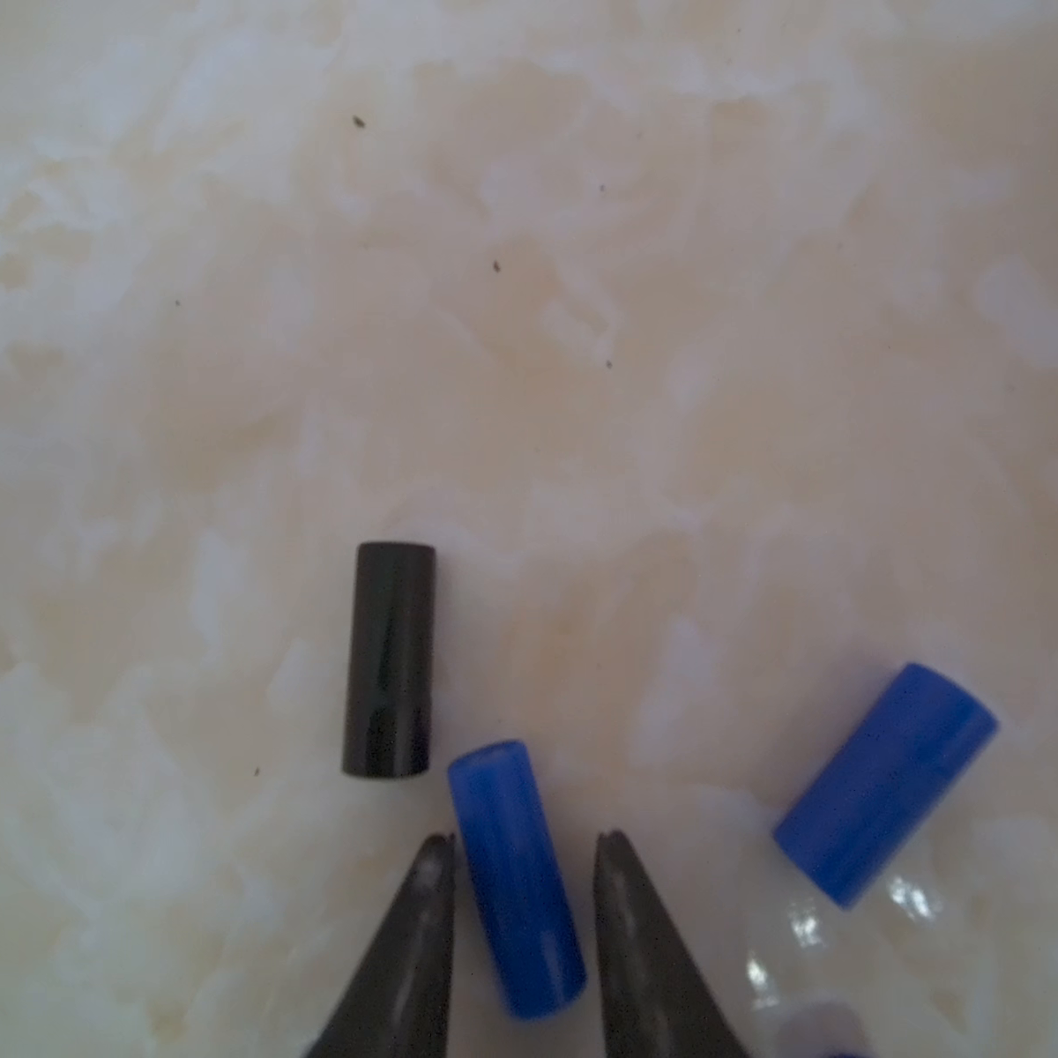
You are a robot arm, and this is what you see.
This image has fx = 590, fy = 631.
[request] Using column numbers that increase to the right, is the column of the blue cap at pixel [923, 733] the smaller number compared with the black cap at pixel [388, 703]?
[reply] no
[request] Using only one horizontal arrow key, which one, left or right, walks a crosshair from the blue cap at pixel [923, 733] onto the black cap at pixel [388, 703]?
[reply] left
